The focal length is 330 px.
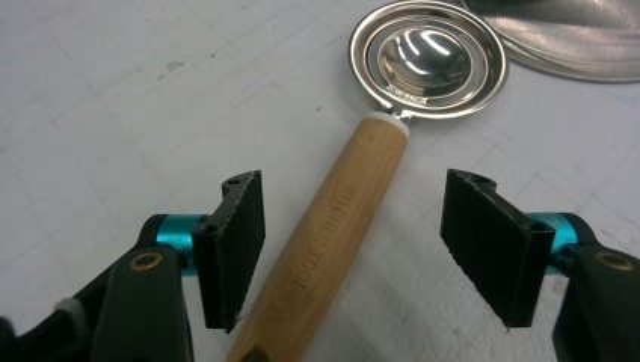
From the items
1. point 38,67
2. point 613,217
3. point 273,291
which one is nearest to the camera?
point 273,291

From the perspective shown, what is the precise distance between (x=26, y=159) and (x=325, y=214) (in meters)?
0.145

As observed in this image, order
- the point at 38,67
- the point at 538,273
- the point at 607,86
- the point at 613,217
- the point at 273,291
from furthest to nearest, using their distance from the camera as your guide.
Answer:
the point at 38,67
the point at 607,86
the point at 613,217
the point at 273,291
the point at 538,273

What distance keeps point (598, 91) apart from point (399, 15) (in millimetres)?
100

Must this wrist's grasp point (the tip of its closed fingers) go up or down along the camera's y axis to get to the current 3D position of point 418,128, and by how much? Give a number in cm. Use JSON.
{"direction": "up", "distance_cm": 3.0}

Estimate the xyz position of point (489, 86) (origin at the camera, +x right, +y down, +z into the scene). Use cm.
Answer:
(7.6, -4.2, 14.6)

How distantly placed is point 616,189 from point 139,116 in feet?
0.693

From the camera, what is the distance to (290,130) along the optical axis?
151 mm

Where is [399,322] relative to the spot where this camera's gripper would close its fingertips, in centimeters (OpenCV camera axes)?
(1.9, 4.2, 0.0)

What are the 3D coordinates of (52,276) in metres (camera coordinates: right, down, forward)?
(-0.104, 0.037, 0.126)

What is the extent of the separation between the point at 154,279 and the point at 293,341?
0.181ft

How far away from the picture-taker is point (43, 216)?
138mm

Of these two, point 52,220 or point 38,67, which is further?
point 38,67

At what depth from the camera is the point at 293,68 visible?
0.552 feet

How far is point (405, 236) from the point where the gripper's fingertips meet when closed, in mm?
31

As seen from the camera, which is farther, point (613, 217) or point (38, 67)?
point (38, 67)

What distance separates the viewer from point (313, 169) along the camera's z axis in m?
0.141

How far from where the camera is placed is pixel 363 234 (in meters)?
0.115

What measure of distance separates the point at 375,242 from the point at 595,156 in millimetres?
102

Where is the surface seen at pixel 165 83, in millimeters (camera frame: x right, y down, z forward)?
(-79, -50, 168)

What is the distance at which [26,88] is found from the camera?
0.565 ft

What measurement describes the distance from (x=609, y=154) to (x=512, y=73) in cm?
5.5

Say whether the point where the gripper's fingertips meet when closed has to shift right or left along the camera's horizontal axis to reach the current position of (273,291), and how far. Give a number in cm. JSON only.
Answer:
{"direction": "left", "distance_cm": 2.3}

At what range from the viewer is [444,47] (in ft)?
0.516

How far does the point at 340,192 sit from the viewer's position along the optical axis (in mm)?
115

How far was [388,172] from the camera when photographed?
122 millimetres
